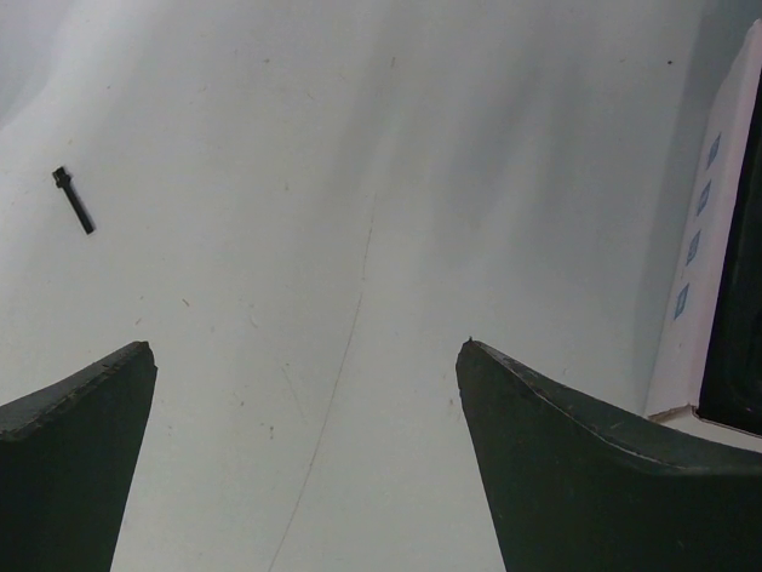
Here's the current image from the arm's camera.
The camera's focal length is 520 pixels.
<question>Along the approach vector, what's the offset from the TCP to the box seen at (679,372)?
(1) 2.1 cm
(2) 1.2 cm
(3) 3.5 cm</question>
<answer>3</answer>
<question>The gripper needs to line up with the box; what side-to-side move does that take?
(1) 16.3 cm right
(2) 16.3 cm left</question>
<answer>1</answer>
